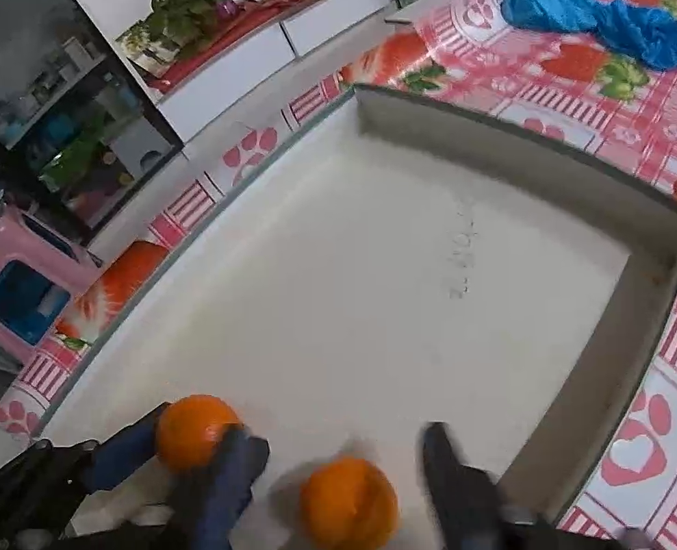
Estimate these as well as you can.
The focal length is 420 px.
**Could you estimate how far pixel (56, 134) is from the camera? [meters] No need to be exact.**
1.10

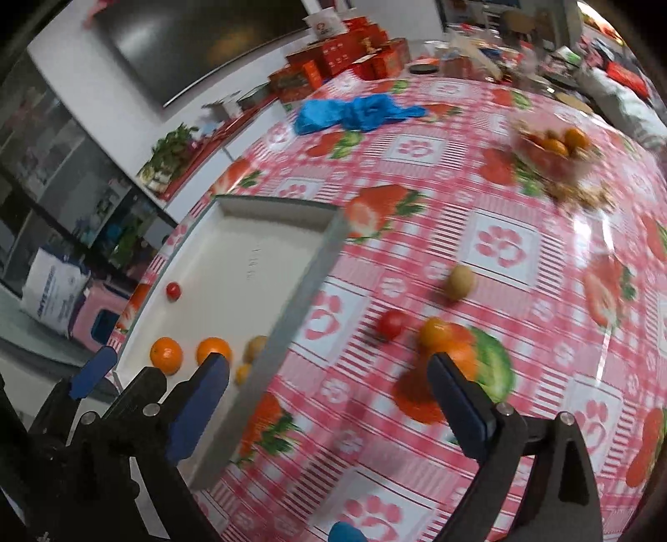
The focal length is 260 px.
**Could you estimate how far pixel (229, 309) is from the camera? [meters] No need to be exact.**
0.26

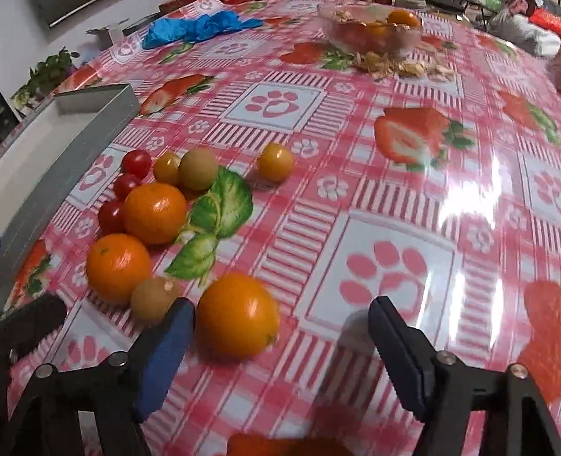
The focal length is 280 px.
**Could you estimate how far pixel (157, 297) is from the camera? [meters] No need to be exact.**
0.12

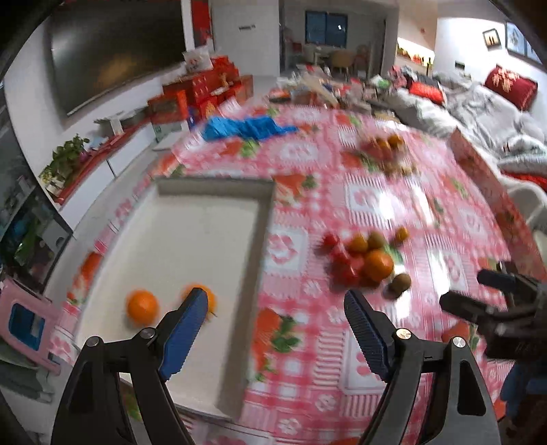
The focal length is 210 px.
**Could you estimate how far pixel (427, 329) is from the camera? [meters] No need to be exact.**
0.18

